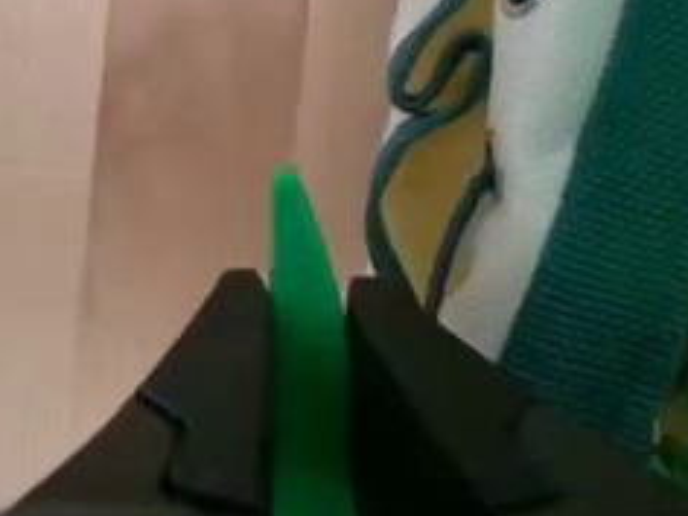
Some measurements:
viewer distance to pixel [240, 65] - 22.3 cm
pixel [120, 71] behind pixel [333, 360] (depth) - 12.6 cm
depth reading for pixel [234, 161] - 22.6 cm
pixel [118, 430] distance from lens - 7.0 cm
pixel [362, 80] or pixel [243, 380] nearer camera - pixel [243, 380]
